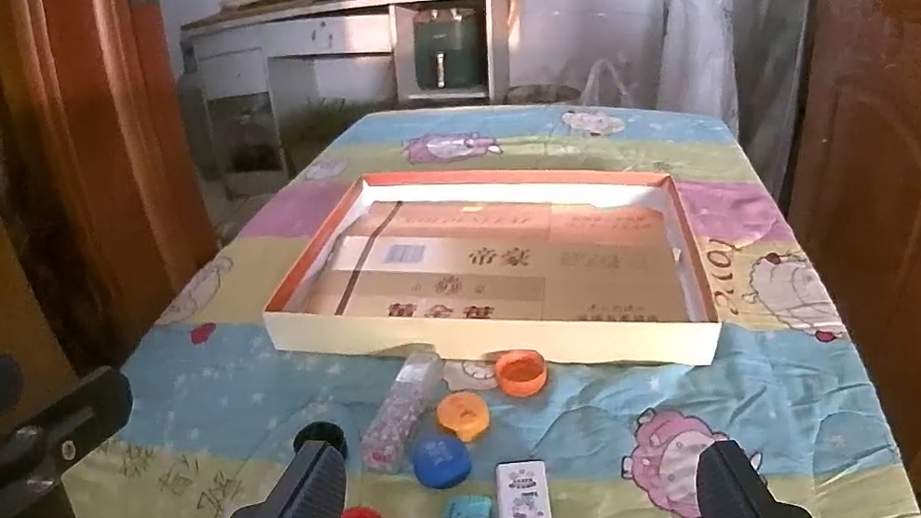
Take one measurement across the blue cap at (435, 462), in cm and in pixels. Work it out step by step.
Physical span ≈ 3.1 cm
Opposite edges: (413, 470), (469, 452)
Apparent span = √((469 − 413)² + (470 − 452)²) = 59 px
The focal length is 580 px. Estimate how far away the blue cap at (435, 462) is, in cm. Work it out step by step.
Depth = focal length × physical span ÷ apparent span = 580 × 3.1 ÷ 59 = 30.5 cm
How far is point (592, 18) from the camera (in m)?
2.078
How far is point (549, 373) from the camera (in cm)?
35.2
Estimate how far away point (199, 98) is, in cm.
203.0
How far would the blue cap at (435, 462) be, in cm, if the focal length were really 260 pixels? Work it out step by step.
Depth = focal length × physical span ÷ apparent span = 260 × 3.1 ÷ 59 = 13.7 cm
